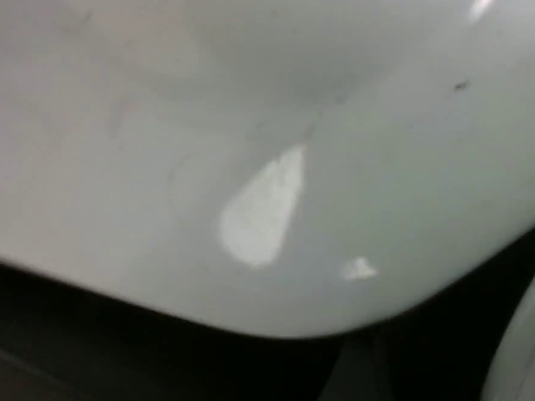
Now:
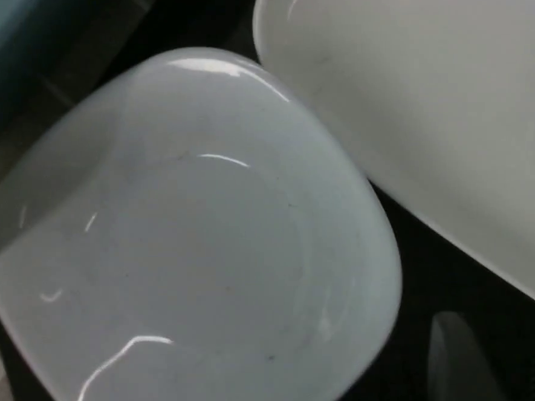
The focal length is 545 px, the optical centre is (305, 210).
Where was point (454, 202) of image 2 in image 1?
out of view
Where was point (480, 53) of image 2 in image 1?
out of view
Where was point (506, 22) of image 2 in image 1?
out of view
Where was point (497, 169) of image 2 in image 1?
out of view
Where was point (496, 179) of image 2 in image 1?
out of view
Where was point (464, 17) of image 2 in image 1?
out of view
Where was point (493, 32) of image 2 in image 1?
out of view
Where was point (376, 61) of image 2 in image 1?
out of view
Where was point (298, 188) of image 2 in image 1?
out of view
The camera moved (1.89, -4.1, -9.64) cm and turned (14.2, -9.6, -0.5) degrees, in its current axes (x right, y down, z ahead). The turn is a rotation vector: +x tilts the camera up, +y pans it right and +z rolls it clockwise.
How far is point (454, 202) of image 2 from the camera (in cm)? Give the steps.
Same point in image 1: out of view, so can't triangulate
Estimated depth ≈ 18.2 cm
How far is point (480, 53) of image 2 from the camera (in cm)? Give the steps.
Same point in image 1: out of view, so can't triangulate
Estimated depth ≈ 18.3 cm
